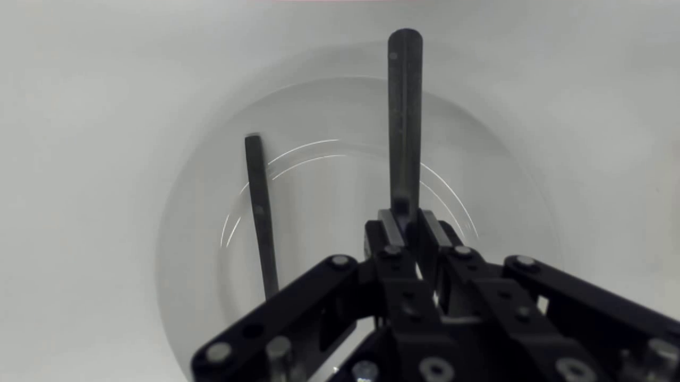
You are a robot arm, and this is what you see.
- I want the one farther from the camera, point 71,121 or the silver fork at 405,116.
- point 71,121
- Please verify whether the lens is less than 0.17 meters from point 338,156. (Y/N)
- N
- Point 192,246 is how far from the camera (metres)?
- 0.250 meters
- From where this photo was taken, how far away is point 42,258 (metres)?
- 0.300 meters
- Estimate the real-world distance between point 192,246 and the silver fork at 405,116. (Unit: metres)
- 0.172 meters
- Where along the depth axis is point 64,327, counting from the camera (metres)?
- 0.298 meters
